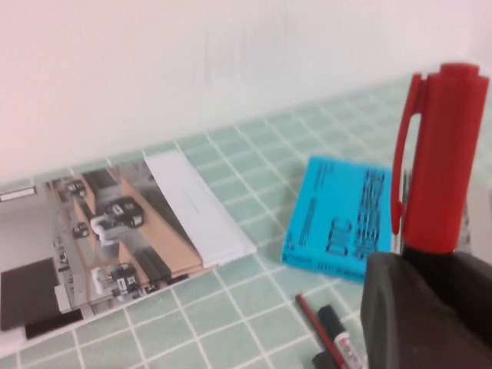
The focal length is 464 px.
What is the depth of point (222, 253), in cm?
48.3
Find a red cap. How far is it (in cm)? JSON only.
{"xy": [440, 158], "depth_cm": 9.9}
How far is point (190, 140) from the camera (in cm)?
67.7
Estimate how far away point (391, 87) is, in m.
0.809
